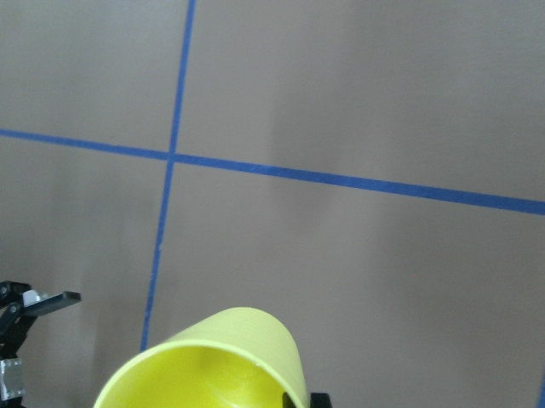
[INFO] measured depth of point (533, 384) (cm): 30.0
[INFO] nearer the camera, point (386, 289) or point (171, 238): point (386, 289)
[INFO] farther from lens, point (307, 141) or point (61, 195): point (61, 195)
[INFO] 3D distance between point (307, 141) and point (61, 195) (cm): 35.7
